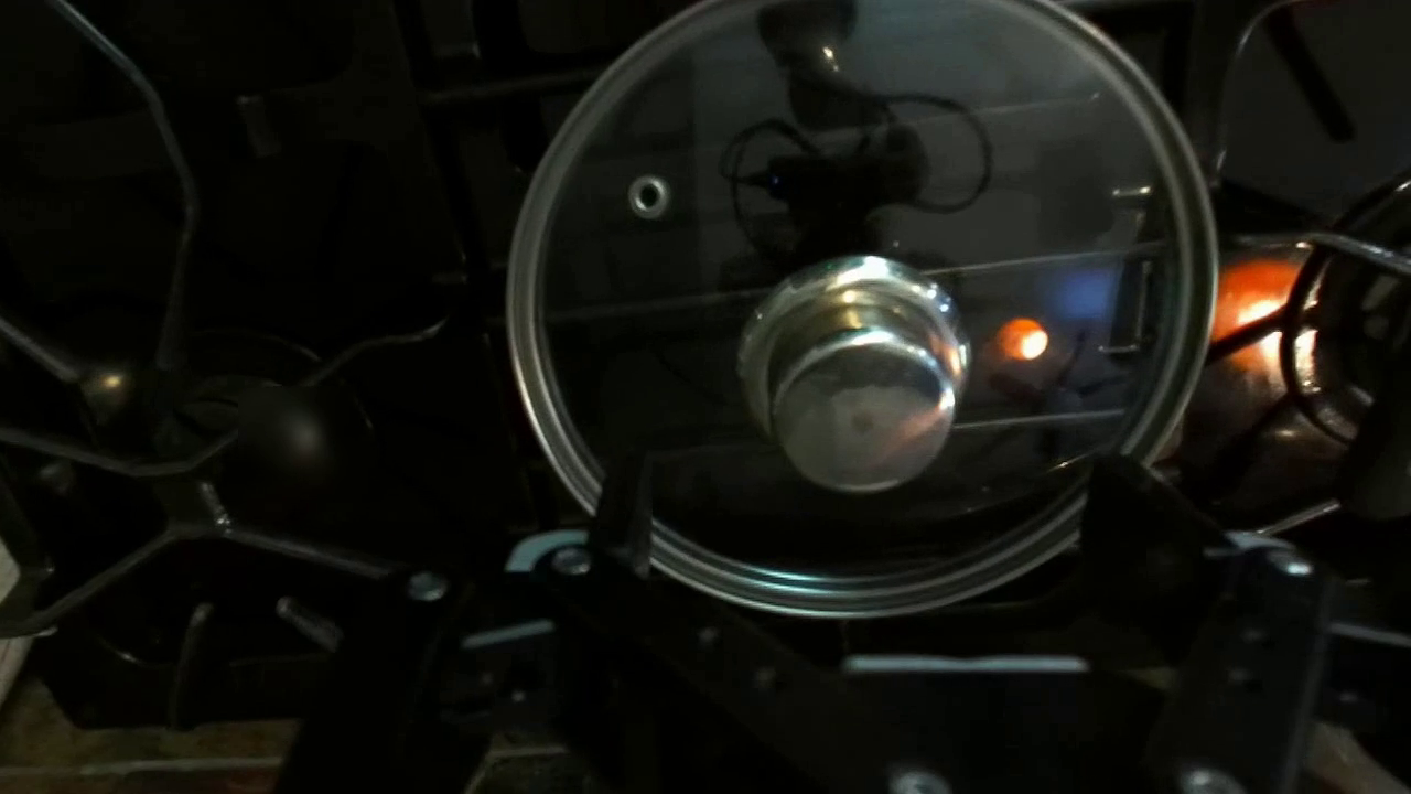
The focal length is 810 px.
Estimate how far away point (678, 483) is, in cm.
27.5
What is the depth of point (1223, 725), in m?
0.076
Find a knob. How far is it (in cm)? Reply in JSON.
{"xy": [854, 349], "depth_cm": 20.1}
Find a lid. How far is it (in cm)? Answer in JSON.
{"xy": [864, 251], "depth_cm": 23.6}
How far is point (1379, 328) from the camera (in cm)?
27.8
